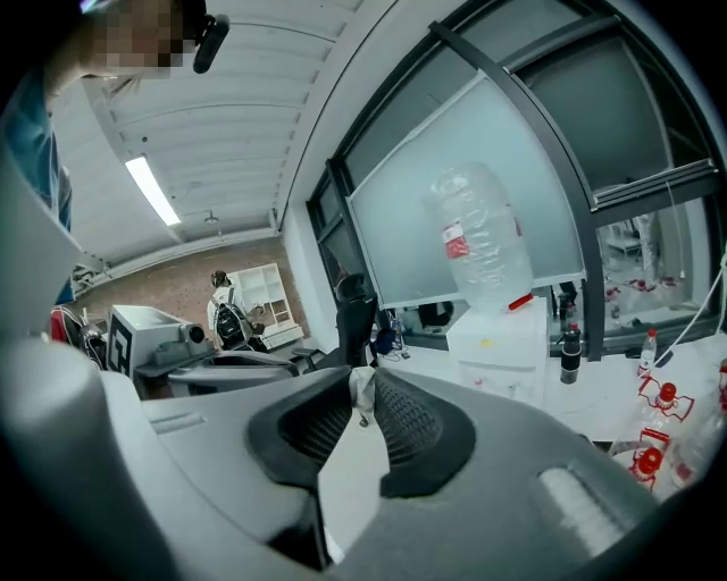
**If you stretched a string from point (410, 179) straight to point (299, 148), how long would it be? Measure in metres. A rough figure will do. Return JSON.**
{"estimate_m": 1.4}

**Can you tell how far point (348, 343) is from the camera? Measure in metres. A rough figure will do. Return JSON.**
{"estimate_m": 1.1}

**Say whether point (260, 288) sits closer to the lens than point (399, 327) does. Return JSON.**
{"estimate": false}

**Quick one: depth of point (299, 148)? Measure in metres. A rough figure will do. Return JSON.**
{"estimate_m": 1.5}

